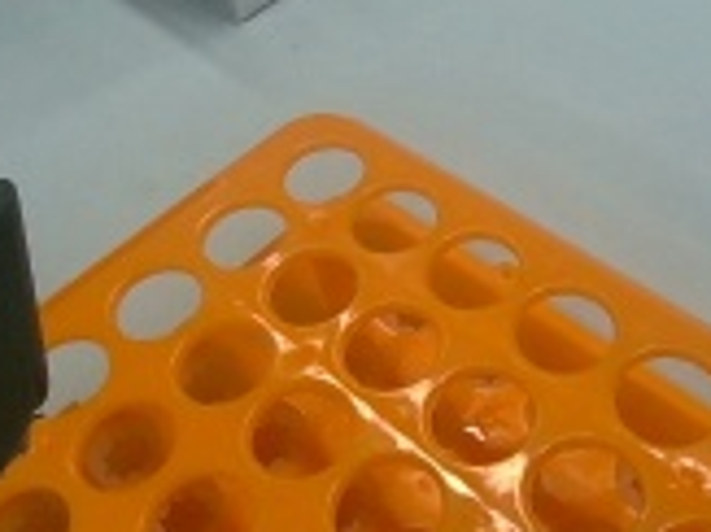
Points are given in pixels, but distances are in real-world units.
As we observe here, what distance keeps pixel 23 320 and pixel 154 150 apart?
221mm

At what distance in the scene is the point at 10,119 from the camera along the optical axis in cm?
32.5

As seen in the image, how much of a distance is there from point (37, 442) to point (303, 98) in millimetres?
156

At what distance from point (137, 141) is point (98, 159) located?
13 mm

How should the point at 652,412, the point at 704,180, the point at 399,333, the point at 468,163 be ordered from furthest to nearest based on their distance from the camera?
the point at 468,163, the point at 704,180, the point at 399,333, the point at 652,412

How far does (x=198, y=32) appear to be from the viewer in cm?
33.6

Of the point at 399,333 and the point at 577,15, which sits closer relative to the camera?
the point at 399,333

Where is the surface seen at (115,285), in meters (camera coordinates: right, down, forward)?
(-0.048, 0.004, 0.197)

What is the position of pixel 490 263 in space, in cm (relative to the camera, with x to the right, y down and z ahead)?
(2.7, -0.1, 18.7)

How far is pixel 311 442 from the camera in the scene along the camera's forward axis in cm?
16.9

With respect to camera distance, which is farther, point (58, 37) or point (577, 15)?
point (58, 37)

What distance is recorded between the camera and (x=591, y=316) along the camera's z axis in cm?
17.8

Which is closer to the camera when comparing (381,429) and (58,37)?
(381,429)

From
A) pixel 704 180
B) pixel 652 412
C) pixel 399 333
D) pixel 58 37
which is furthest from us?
pixel 58 37

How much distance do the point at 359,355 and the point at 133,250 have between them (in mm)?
57

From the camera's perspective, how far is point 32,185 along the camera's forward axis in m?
0.301

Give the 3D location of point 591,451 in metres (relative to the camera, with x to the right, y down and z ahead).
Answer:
(0.039, 0.031, 0.157)

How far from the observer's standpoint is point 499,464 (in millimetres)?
155

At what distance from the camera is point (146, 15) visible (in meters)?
0.349

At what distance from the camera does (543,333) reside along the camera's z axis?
0.560ft

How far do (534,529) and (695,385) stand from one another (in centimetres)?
4.1

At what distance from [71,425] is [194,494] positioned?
0.093 feet

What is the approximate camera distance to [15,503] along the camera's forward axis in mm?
171
